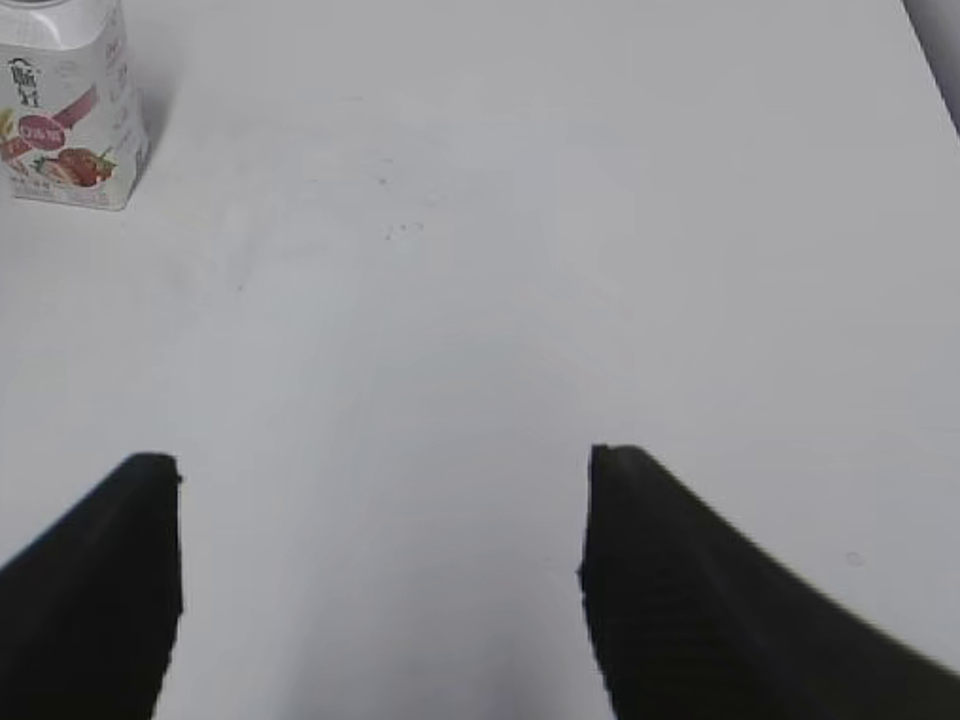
The bottle at 59,87 sits 12.9 inches from the gripper's fingertips.
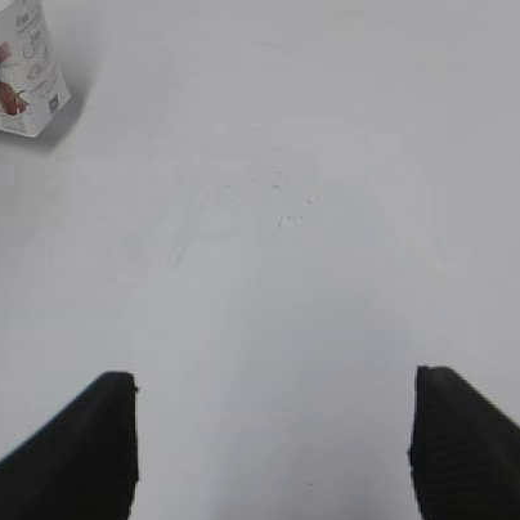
The bottle at 7,63 sits 14.7 inches from the gripper's fingertips.
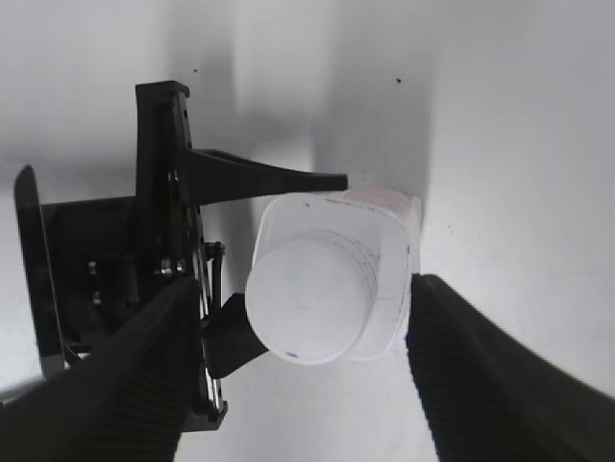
The cap at 309,301 sits 0.8 inches from the gripper's fingertips.
